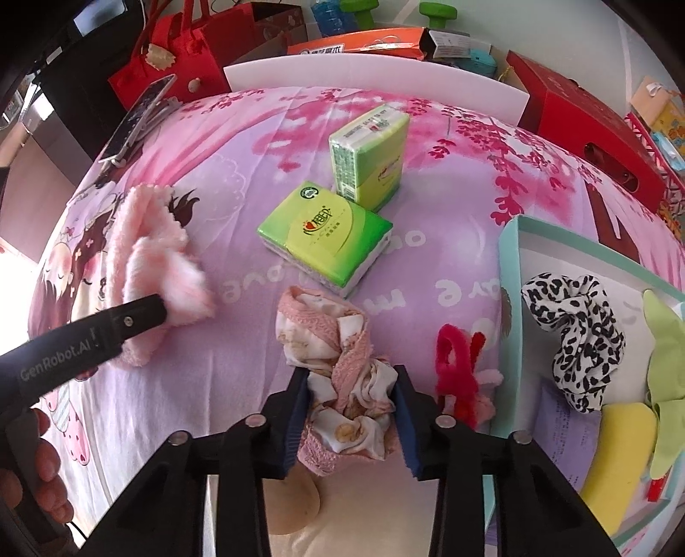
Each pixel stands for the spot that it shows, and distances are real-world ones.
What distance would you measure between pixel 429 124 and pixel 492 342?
201mm

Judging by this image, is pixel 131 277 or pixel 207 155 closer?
pixel 131 277

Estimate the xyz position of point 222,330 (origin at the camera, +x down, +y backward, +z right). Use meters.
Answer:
(0.016, -0.141, -0.073)

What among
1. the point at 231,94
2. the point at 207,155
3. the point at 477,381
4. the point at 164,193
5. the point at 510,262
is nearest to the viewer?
the point at 477,381

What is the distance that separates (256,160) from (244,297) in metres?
0.12

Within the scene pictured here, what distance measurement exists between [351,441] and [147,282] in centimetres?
13.7

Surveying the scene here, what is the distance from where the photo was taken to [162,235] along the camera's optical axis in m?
0.15

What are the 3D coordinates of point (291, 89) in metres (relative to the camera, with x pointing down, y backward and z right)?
(-0.259, -0.237, -0.068)

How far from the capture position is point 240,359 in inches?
5.33

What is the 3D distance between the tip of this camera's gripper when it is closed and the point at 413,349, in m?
0.04

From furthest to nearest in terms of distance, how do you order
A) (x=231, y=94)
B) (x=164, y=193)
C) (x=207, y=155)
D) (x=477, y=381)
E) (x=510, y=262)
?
1. (x=231, y=94)
2. (x=207, y=155)
3. (x=164, y=193)
4. (x=510, y=262)
5. (x=477, y=381)

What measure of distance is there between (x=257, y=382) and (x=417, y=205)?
0.15 metres

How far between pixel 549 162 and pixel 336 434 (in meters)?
0.30

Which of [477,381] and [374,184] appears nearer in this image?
[477,381]

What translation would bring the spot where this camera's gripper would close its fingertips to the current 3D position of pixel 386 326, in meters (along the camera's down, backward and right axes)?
(-0.024, -0.010, 0.020)

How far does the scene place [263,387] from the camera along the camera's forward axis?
13.0 cm

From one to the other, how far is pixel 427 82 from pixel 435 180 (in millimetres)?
171

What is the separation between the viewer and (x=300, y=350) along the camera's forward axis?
0.11m

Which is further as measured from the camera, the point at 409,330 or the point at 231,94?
the point at 231,94

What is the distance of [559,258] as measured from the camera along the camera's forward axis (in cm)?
14.3

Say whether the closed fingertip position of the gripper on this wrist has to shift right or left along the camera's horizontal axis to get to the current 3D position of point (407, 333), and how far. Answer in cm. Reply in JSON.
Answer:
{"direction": "right", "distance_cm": 3.1}

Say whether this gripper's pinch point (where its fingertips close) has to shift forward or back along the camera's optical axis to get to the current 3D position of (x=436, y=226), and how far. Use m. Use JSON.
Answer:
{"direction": "forward", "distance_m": 0.030}

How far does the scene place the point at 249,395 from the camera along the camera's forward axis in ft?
0.42

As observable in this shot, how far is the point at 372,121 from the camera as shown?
0.12 meters

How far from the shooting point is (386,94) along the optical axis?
223mm

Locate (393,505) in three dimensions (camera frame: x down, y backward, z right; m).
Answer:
(0.106, -0.105, 0.024)

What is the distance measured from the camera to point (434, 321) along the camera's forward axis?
139mm
